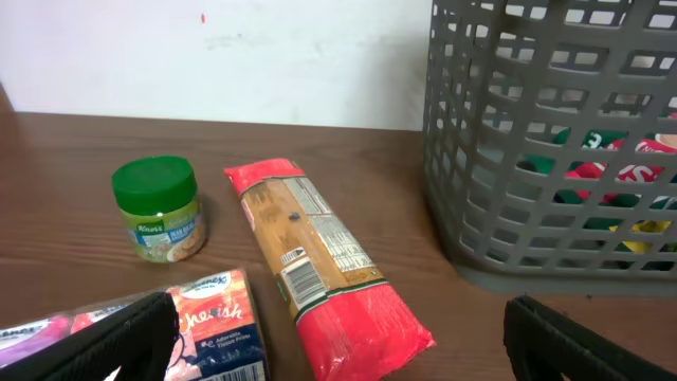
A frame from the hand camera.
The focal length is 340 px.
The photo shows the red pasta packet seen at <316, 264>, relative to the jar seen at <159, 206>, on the right.
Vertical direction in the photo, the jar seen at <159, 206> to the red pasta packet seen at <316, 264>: down.
